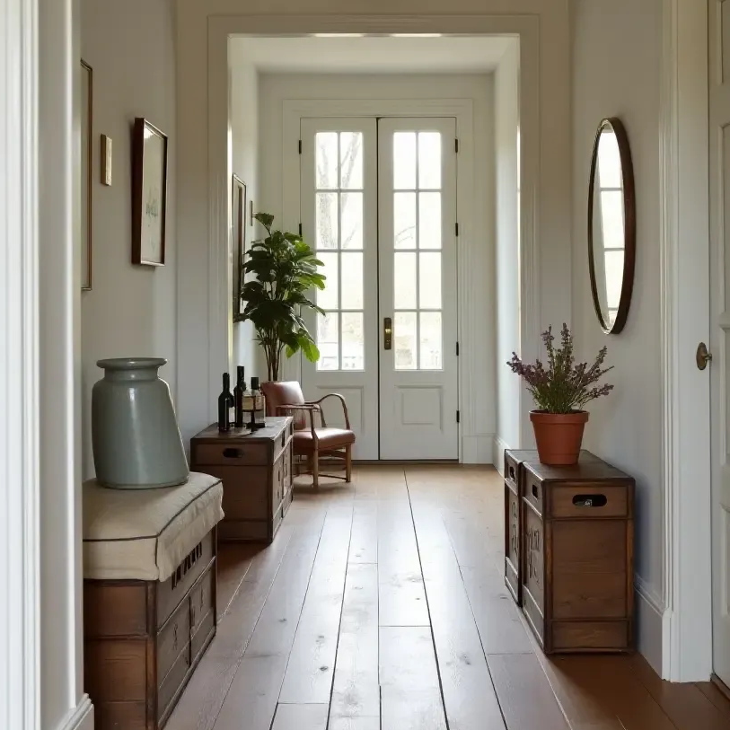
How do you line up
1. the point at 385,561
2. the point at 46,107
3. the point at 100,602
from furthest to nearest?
the point at 385,561 → the point at 100,602 → the point at 46,107

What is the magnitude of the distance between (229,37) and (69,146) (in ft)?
9.49

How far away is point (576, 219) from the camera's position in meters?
4.92

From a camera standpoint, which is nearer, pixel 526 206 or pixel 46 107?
pixel 46 107

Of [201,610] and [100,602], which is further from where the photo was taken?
[201,610]

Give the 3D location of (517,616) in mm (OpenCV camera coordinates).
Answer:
(571, 939, 4034)

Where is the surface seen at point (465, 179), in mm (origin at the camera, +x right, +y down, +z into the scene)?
(760, -1405, 8063)

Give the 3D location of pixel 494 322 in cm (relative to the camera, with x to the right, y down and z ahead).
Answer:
(97, -32, 806)

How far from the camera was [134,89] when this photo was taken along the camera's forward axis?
431 cm

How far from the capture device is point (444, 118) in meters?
8.06

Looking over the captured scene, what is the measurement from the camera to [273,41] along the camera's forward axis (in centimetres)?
707

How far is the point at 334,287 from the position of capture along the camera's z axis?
8101 mm

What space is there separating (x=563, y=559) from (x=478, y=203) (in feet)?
15.9

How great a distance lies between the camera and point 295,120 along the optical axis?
317 inches

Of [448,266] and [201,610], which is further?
[448,266]

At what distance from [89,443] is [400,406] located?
4.64 meters

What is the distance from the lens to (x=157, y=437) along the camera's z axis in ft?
10.7

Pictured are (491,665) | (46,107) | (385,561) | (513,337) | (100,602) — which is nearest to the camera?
(46,107)

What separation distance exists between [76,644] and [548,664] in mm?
1631

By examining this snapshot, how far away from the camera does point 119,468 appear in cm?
323

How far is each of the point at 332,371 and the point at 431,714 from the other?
522cm

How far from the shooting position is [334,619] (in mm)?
4016

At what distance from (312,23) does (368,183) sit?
304 cm
